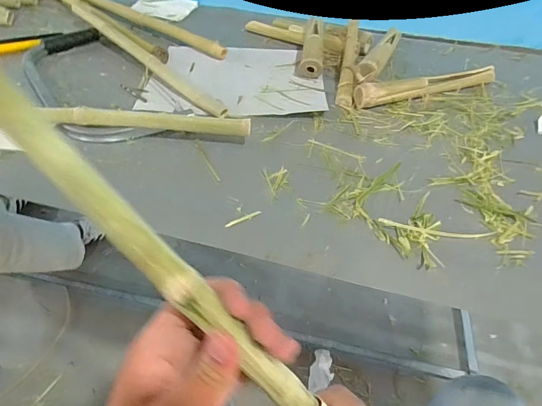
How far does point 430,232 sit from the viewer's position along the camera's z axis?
0.374 metres

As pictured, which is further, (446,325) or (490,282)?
(446,325)

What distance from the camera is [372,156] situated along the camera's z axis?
478mm

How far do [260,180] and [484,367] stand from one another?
107.0 cm

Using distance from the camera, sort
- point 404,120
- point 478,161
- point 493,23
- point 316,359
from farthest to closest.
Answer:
point 493,23 > point 316,359 > point 404,120 > point 478,161

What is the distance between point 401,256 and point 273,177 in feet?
0.544

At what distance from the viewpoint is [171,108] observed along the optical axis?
1.764 ft

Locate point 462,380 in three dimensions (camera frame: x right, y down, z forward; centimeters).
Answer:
(26.6, 24.7, 52.4)

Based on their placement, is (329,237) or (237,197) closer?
(329,237)

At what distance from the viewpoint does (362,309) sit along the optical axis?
1244 millimetres

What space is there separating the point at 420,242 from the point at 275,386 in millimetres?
202

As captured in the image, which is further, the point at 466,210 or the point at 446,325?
the point at 446,325

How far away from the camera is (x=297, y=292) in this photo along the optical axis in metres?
1.272

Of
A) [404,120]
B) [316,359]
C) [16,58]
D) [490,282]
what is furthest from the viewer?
[316,359]

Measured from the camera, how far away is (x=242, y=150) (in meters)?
0.475

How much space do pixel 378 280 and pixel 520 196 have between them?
23.0 cm

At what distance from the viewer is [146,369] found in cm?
21.8

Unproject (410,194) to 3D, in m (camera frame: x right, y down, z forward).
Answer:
(0.156, -0.010, 0.421)

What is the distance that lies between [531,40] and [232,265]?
1227 millimetres

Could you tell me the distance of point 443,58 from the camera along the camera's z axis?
0.699 meters

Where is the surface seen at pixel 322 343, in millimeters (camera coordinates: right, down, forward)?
(155, 424, 1133)

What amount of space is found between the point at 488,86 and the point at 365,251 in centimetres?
45.9

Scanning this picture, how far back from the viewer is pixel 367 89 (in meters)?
0.539
